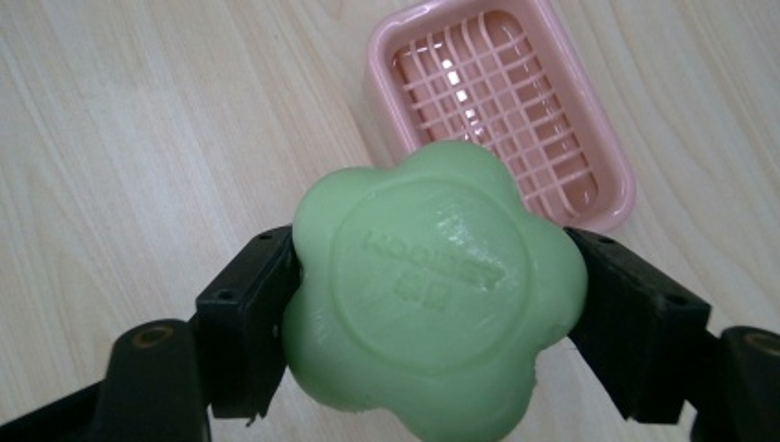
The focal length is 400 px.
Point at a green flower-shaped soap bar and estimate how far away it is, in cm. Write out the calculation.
Position in the image: (440, 293)
Endpoints: (295, 238), (566, 334)
Span in the image = √((566 − 295)² + (334 − 238)²) = 288 px
Physical span ≈ 5.5 cm
Distance = focal length × physical span / span in the image = 400 × 5.5 / 288 = 7.6 cm
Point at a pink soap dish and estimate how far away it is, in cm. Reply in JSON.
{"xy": [475, 72], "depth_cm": 18.6}
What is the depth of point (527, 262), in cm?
7.2
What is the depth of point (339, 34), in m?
0.202
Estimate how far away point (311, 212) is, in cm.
8.0
